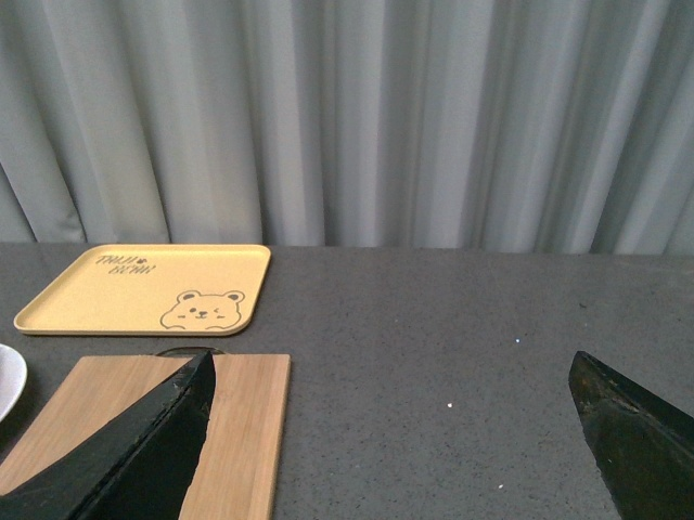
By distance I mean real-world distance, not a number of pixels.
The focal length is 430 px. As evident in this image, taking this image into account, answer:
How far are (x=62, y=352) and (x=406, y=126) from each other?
57.3cm

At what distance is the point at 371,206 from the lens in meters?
0.72

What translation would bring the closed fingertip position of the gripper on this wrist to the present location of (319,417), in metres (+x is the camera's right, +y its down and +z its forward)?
(-0.036, 0.130, 0.332)

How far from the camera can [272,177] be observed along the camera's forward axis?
0.71m

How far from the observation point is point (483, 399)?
0.45 m

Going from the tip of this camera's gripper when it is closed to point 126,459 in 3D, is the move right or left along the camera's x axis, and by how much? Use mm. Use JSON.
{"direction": "left", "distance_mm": 42}

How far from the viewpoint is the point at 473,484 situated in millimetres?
371

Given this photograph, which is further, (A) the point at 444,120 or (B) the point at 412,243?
(B) the point at 412,243

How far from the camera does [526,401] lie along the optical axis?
450 millimetres

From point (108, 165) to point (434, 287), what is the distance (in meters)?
0.53

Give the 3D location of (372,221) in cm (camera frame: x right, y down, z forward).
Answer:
(4.2, -7.5, 73.8)

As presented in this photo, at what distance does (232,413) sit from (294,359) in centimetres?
10.9

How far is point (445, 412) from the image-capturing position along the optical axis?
43.9cm

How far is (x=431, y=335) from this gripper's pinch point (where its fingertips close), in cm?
45.9

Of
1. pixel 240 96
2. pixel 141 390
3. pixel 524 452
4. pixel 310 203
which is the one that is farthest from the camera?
pixel 310 203

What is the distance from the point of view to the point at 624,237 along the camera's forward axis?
731mm

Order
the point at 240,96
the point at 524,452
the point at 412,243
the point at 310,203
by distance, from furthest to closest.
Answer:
the point at 412,243 > the point at 310,203 > the point at 240,96 > the point at 524,452

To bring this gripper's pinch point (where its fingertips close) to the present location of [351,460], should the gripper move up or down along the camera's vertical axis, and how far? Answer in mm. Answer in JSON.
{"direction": "down", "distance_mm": 155}

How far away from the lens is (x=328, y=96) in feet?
2.19

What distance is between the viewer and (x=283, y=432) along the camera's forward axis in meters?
0.42

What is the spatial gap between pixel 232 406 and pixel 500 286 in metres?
0.42

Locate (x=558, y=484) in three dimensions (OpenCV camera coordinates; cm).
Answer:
(18.3, 19.0, 37.0)

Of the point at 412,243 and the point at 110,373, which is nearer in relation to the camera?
the point at 110,373

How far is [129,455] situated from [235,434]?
354mm

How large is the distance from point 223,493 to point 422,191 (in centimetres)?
54.8

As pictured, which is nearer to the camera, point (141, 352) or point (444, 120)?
point (141, 352)

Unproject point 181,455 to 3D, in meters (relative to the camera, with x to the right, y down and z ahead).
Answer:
(-0.032, 0.037, 0.084)
